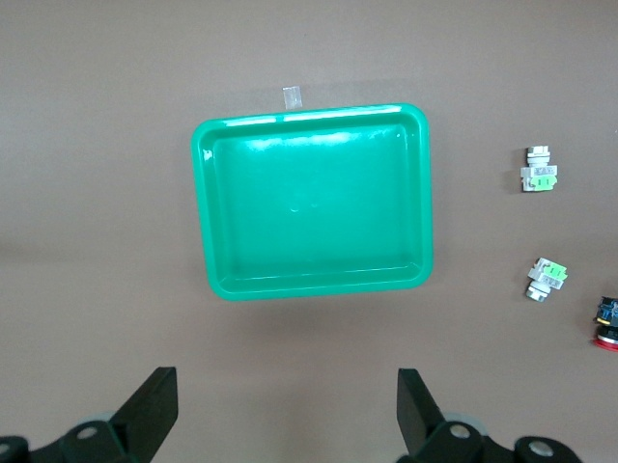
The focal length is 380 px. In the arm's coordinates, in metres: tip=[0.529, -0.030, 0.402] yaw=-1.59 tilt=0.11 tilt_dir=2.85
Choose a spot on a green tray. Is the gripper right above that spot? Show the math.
Green tray: at (314, 207)
Going straight down, the gripper lands at: (313, 224)
Gap right in the picture ~ 0.003 m
Gap up in the picture ~ 0.025 m
Picture right, in the arm's axes = (cos(yaw), sin(yaw)) = (cos(-1.59), sin(-1.59)) = (-0.019, -1.000)
Picture up, in the arm's axes = (-sin(yaw), cos(yaw)) = (1.000, -0.019)
Move = gap right * picture right + gap up * picture up = 0.003 * (-0.019, -1.000) + 0.025 * (1.000, -0.019) = (0.025, -0.003) m
New position = tip + move = (0.529, -0.030) + (0.025, -0.003) = (0.554, -0.033) m
Distance to move = sqrt(0.025**2 + (-0.003)**2) = 0.025 m
Lined up (within 0.02 m)? 0.025 >= 0.02, so no
